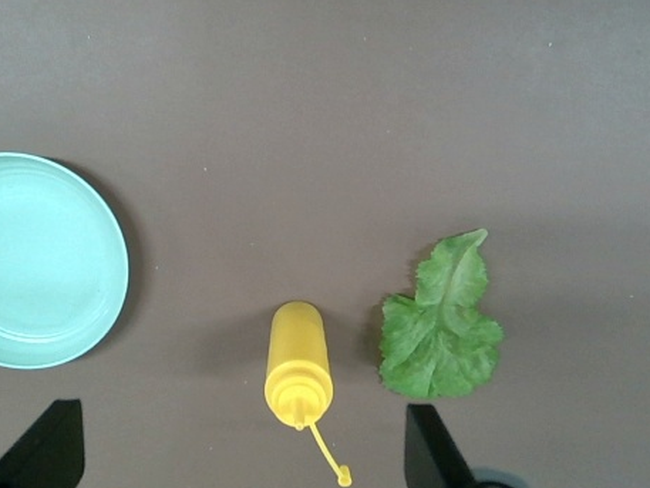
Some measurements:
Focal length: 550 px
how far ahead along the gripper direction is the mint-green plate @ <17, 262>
around 0.343 m

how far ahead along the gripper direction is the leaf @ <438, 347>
around 0.331 m

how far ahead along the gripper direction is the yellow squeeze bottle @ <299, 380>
around 0.200 m

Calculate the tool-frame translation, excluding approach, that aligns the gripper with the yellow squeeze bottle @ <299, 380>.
right 0.022 m / down 0.075 m

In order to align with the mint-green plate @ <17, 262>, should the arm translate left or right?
left

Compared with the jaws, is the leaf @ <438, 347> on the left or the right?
right

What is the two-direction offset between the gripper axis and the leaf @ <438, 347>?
right 0.155 m / down 0.101 m

